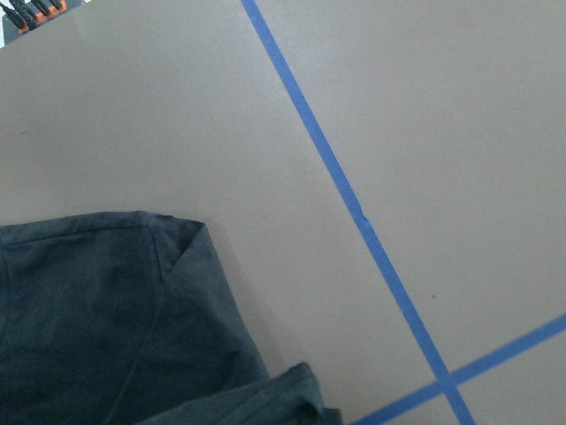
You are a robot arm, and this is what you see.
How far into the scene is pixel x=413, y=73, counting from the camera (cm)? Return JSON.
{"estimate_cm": 32.6}

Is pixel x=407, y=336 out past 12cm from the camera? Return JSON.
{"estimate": true}

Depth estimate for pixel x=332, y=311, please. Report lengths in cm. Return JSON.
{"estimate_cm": 30.7}

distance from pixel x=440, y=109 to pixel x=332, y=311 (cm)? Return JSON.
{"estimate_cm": 17.8}

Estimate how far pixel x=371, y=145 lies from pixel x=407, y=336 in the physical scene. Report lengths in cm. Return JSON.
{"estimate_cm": 14.6}

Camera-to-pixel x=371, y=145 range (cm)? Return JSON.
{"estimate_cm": 32.1}

